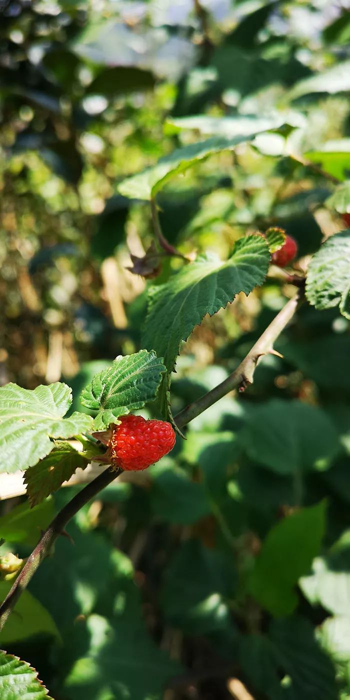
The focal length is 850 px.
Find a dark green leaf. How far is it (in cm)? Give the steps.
Pixel: (201, 295)
Edges: (143, 341), (265, 241)
Apparent size = sqrt((265 - 143)^2 + (341 - 241)^2) = 158 px
True size ≈ 4.1 cm
Depth = focal length * true size / apparent size = 850 * 4.1 / 158 = 22.1 cm
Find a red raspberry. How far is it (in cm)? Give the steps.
Pixel: (139, 442)
Edges: (108, 453), (173, 431)
Apparent size = sqrt((173 - 108)^2 + (453 - 431)^2) = 69 px
True size ≈ 1.5 cm
Depth = focal length * true size / apparent size = 850 * 1.5 / 69 = 18.5 cm
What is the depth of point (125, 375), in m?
0.197
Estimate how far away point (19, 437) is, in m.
0.182
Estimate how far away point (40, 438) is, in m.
0.181
